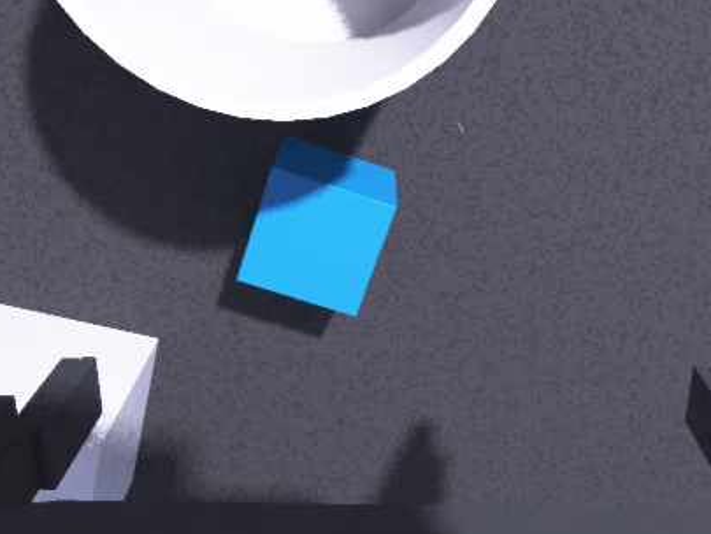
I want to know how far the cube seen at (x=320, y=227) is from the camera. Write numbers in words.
Two hundred one millimetres.
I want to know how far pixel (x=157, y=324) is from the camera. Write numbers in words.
Two hundred forty-nine millimetres.
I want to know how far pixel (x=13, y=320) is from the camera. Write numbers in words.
Two hundred forty-one millimetres.
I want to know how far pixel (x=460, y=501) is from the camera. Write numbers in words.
Two hundred seventy-one millimetres.
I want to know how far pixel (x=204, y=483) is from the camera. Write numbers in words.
Two hundred seventy-one millimetres.
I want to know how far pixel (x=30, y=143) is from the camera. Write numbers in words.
Two hundred twenty-eight millimetres.
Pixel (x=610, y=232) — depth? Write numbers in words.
Two hundred thirty-two millimetres.
